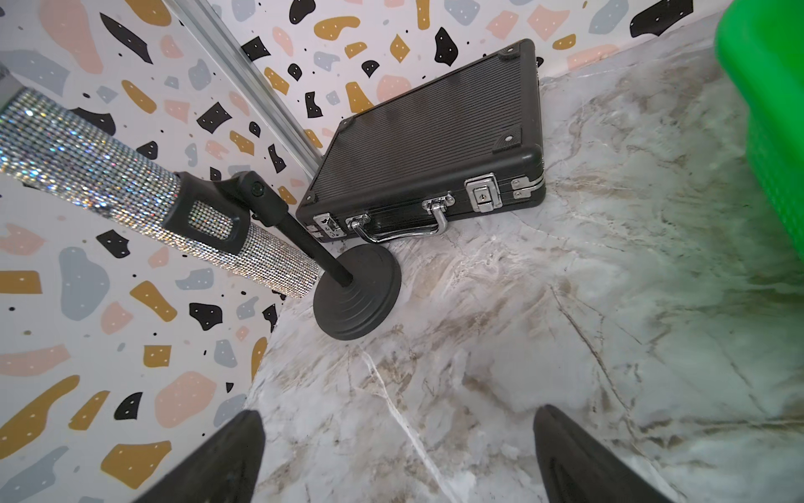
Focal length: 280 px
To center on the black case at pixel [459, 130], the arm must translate right.
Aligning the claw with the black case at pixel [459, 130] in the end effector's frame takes 65 mm right and 68 mm up.
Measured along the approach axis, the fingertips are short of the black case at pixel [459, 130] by 260 mm.
